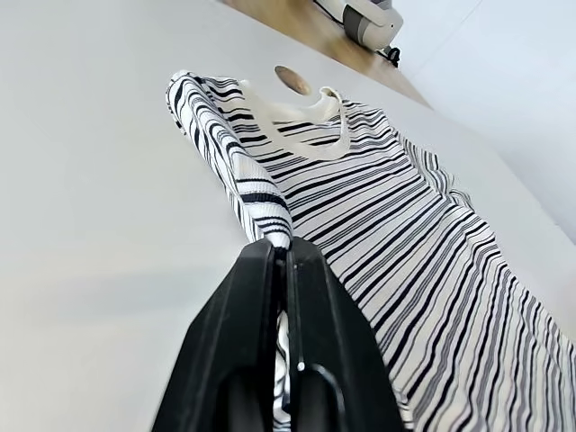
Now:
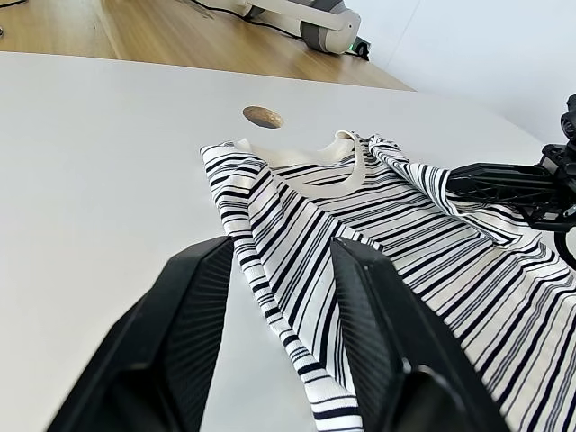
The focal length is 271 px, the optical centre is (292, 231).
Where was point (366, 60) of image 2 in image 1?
[395, 66]
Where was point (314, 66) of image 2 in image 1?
[347, 52]
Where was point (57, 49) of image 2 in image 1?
out of view
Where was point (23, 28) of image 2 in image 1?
out of view
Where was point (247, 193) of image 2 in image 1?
moved
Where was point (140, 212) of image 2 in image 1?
[158, 125]
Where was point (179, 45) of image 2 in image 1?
out of view
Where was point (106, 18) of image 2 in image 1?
out of view
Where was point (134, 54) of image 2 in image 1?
out of view
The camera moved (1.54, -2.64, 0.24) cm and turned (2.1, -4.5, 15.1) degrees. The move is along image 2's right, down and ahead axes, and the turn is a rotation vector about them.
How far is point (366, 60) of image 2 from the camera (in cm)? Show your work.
In image 1: (395, 66)
Lens distortion: small
Without the rotation = (395, 66) rotated by (-2.1, 4.5, -15.1) degrees = (371, 51)
Parallax in y = 51 - 60 = -9 px, too small to triangulate
Depth: about 75.7 cm
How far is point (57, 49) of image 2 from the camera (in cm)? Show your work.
In image 1: out of view, so can't triangulate
Depth: about 30.2 cm
